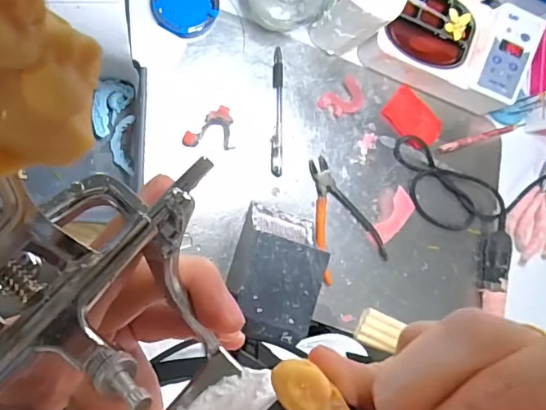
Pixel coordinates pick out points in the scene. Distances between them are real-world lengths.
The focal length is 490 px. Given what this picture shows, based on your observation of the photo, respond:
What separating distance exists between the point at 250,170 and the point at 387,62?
0.209 meters

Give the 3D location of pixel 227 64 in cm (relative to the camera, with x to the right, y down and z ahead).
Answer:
(-5.8, -17.3, 59.1)

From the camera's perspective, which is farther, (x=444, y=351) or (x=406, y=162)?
(x=406, y=162)

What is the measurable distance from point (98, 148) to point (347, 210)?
31.4cm

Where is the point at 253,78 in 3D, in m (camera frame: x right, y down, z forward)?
(-0.027, -0.156, 0.598)

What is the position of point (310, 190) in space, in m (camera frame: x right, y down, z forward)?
(0.043, -0.018, 0.619)

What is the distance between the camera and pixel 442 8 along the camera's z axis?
61.6 centimetres

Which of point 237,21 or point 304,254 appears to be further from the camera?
point 237,21

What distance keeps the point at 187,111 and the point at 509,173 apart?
17.02 inches

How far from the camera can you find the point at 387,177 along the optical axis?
2.128 feet

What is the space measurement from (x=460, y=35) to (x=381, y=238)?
0.261m

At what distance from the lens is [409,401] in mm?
127

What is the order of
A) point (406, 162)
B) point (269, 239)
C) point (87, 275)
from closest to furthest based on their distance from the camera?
point (87, 275) < point (269, 239) < point (406, 162)

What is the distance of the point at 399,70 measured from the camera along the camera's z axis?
625mm

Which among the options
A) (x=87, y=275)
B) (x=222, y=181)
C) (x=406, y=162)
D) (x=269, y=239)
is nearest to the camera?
(x=87, y=275)

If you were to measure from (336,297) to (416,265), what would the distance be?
4.37 inches

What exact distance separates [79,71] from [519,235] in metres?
0.713

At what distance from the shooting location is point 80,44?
0.063 m

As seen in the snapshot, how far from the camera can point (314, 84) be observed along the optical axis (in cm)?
62.6

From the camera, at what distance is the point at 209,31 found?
590mm

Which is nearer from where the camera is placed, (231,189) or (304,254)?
(304,254)

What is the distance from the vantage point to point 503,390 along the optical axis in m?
0.115

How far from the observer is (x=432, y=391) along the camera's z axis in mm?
125
